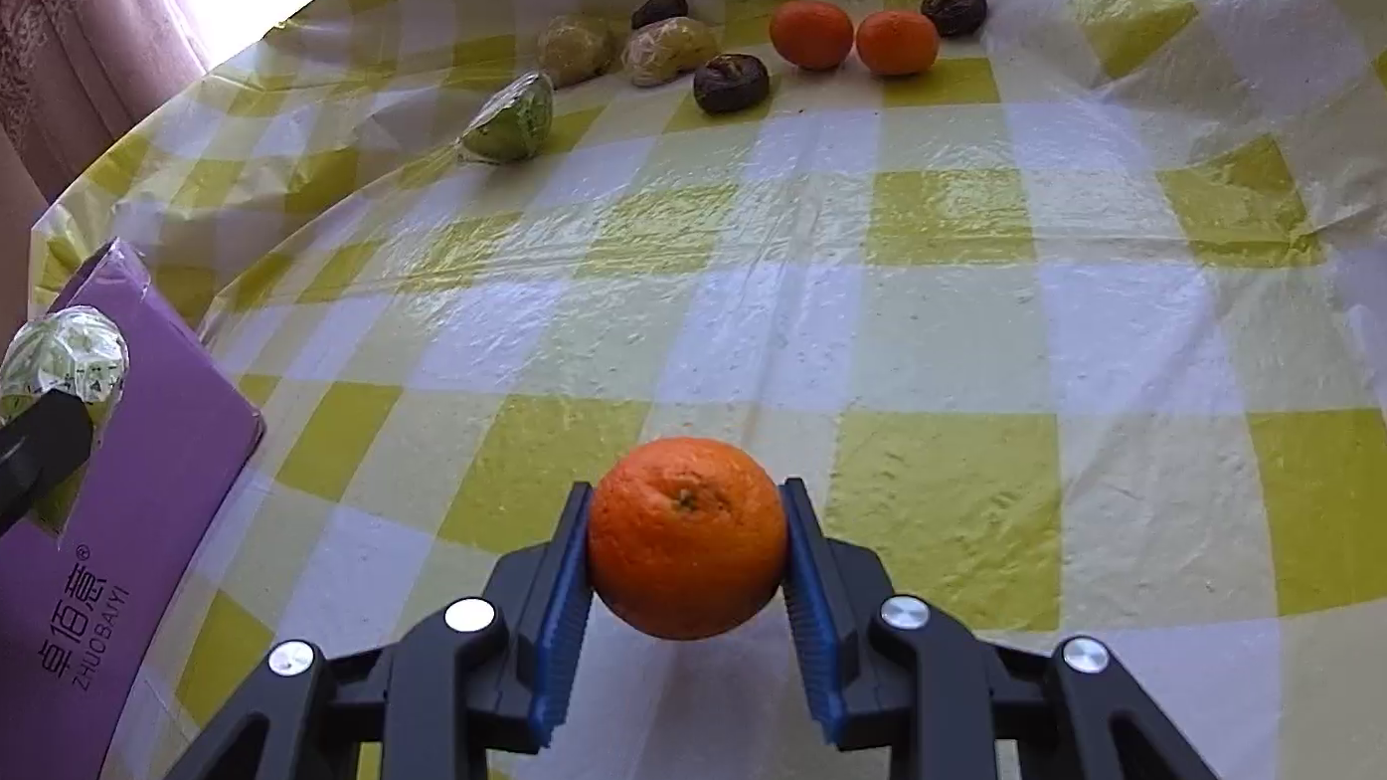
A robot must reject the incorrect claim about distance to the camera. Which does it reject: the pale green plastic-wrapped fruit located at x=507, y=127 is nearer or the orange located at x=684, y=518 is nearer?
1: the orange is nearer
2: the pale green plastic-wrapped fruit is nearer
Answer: 2
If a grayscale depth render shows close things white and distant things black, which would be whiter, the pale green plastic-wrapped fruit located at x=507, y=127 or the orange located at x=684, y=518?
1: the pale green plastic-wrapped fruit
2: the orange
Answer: 2
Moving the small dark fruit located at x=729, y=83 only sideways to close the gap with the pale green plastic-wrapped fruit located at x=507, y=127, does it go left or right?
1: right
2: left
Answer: 2
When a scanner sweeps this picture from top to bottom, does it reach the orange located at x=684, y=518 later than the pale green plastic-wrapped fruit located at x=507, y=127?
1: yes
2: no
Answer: 1
